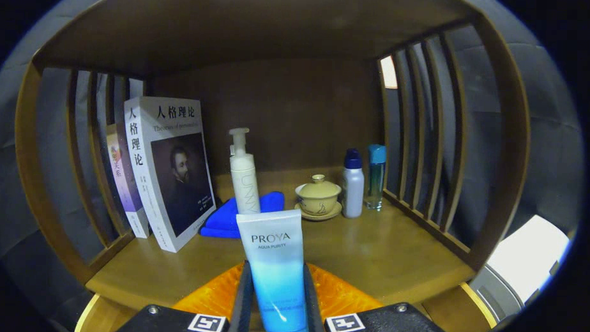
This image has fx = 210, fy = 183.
- So how far away from us is the thinner book at 122,177 in this picture?
- Approximately 25.7 cm.
- How far back from the spot at 432,190 is the folded blue cloth at 226,219 along the optical axis?
- 5.6 cm.
- At what distance from the camera does the white pump bottle at 244,177 appear?
- It's about 34.8 cm away.
- From where this photo was taken, how far away is the large white paperback book at 172,171?
- About 27.6 cm from the camera.
- What's the length of the vector from the white pump bottle at 244,177 to the blue-and-white plastic tube at 276,276?
- It comes to 25.1 cm.
- Which of the blue-and-white plastic tube at 276,276 and the spot at 451,216 is the camera farther from?
- Looks like the spot at 451,216.
